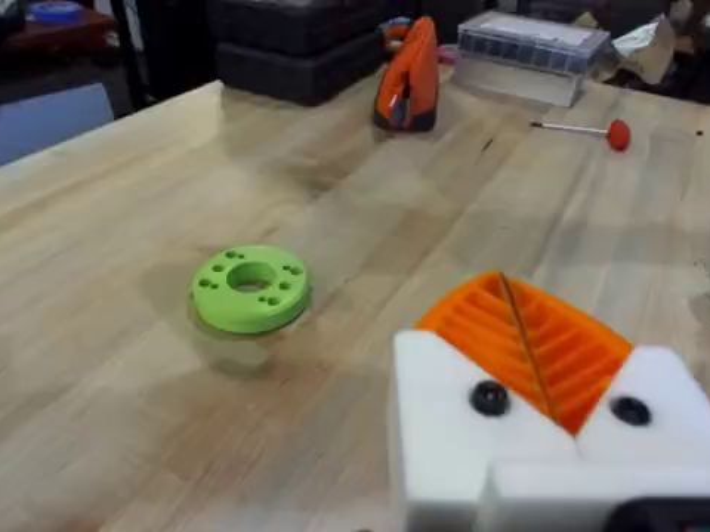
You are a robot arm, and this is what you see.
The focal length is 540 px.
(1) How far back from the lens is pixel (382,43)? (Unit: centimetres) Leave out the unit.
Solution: 86.8
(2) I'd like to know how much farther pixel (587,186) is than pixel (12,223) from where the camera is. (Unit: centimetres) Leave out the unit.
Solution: 9.2
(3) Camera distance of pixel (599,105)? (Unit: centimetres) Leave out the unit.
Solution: 79.7
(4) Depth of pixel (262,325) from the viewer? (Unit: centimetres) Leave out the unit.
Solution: 39.2
